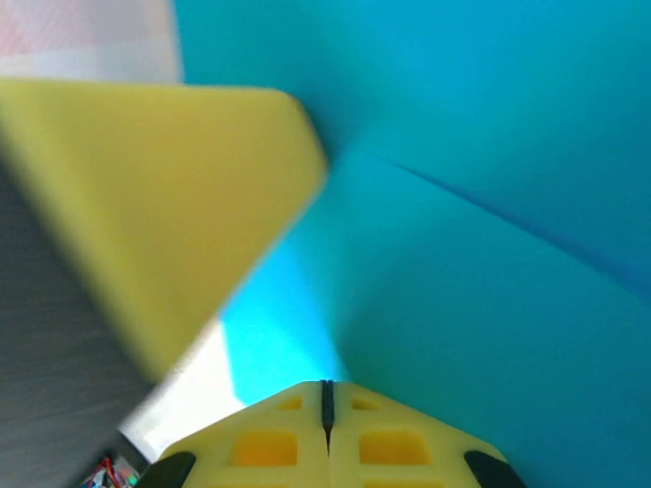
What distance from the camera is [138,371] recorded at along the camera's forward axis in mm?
47

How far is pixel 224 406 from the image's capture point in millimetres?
156

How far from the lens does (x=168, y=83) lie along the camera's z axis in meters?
0.09

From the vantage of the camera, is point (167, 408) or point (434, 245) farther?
point (167, 408)

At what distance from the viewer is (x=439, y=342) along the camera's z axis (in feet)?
0.23

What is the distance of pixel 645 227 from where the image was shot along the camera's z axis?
0.149 feet

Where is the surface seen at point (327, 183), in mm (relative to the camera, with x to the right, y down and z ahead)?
(0, -10, 72)

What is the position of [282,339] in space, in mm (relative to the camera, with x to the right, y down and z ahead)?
(-11, 23, 104)

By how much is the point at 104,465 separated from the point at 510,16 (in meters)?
0.44

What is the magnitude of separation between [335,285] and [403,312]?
0.049ft

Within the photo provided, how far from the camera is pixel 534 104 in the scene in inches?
1.86

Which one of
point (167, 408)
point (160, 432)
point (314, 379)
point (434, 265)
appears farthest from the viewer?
point (160, 432)

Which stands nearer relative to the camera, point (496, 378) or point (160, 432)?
point (496, 378)

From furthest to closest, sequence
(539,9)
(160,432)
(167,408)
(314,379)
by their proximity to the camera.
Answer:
(160,432), (167,408), (314,379), (539,9)

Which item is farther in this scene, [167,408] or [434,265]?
[167,408]

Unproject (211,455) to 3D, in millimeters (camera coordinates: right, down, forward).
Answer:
(-17, 31, 62)

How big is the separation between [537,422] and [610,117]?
0.148 ft

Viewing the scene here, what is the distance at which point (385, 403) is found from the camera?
7.8 centimetres

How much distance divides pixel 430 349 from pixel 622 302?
0.03 m

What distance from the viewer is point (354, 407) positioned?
0.260ft

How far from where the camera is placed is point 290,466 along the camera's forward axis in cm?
5.9

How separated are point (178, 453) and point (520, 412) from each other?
0.171ft
